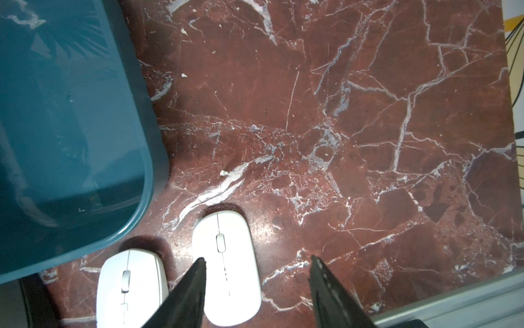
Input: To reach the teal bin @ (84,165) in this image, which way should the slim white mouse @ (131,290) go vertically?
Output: Up
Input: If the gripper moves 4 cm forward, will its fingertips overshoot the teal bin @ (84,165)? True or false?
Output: False
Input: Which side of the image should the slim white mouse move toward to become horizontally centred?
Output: Right
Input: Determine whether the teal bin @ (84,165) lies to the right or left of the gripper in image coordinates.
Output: Left
